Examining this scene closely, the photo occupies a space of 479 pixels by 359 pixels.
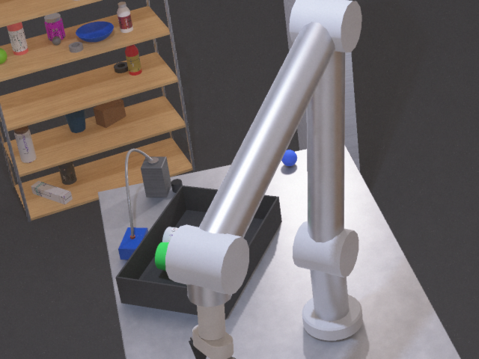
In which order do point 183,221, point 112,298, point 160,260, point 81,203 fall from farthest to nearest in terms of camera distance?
point 81,203 > point 112,298 > point 183,221 > point 160,260

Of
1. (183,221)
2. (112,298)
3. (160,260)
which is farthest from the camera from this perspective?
(112,298)

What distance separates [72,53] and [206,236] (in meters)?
2.544

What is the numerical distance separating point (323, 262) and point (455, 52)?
3.154 meters

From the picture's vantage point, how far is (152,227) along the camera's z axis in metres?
2.761

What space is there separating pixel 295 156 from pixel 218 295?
44.93 inches

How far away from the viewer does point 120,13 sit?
4.391 metres

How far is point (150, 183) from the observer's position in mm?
2985

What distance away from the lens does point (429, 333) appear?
2.444 metres

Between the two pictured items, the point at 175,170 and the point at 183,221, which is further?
the point at 175,170

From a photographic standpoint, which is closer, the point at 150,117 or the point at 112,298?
the point at 112,298

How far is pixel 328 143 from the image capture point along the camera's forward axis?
7.444 feet

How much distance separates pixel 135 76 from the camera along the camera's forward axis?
456.6 centimetres

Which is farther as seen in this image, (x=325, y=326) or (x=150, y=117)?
(x=150, y=117)

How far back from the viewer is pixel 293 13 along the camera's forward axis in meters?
2.187

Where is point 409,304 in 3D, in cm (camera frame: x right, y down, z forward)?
(37.2, 27.4, 252.9)

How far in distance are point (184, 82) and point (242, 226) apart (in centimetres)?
347.0

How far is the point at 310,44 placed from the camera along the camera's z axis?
213.6cm

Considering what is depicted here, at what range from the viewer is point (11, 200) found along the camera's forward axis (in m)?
4.699

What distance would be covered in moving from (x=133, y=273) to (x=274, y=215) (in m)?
0.370

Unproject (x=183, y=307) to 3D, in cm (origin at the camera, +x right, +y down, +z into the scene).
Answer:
(-12.5, 28.5, 258.7)

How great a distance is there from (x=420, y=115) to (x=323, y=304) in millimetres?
2565

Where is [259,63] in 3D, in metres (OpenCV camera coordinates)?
(0.093, -0.549, 5.454)
